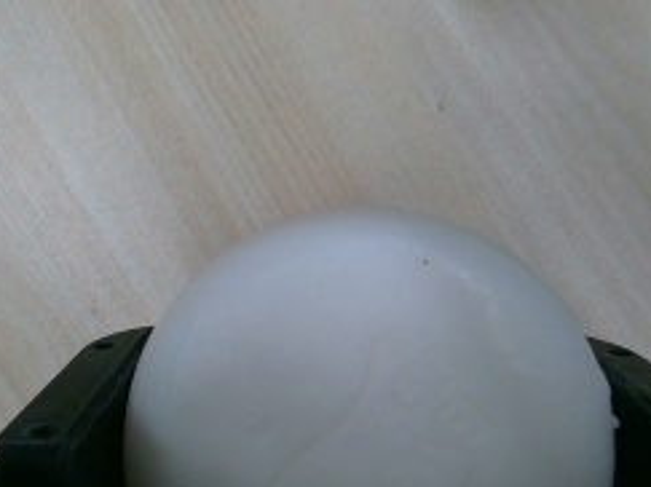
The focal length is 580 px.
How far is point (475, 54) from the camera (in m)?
0.129
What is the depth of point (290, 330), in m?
0.069
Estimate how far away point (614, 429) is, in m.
0.079
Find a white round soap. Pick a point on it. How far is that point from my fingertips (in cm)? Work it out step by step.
Where the fingertips would meet: at (339, 365), depth ≈ 11.2 cm
White round soap: at (371, 429), depth ≈ 6.7 cm
Ahead = object depth − fingertip depth = 6.7 − 11.2 = -4.5 cm
Right of the fingertips ≈ 0.0 cm
Down from the fingertips ≈ 0.4 cm
Total distance = √(ahead² + right² + down²) = √((-4.5)² + 0.0² + 0.4²) = 4.5 cm
